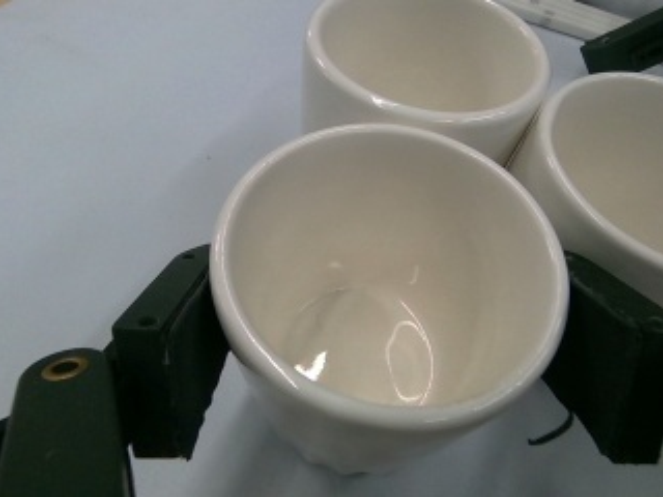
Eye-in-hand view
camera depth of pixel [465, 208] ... 8.8 centimetres
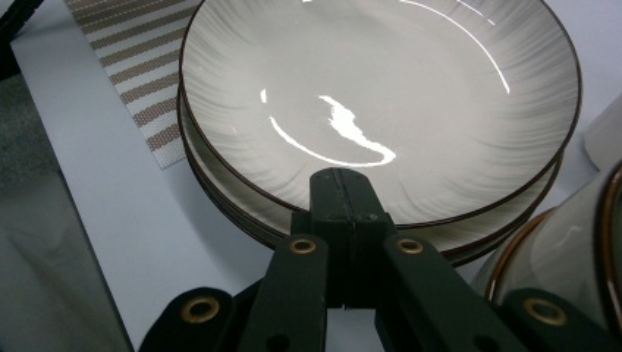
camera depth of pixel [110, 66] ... 22.1 centimetres
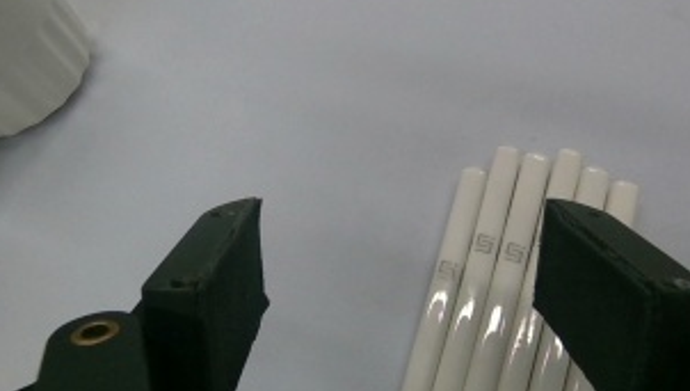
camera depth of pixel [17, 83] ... 16.0 centimetres
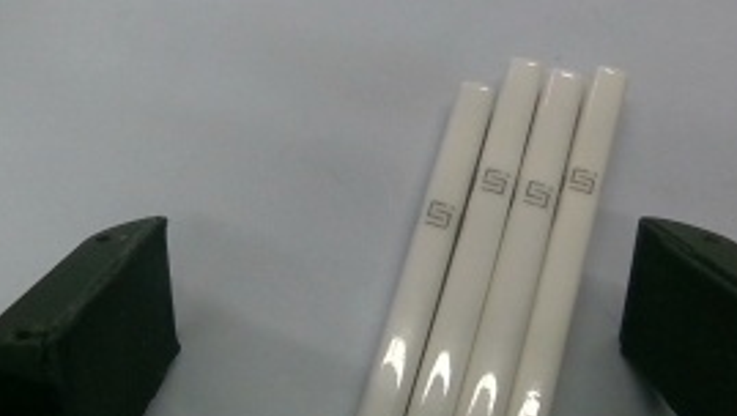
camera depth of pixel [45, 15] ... 13.6 centimetres
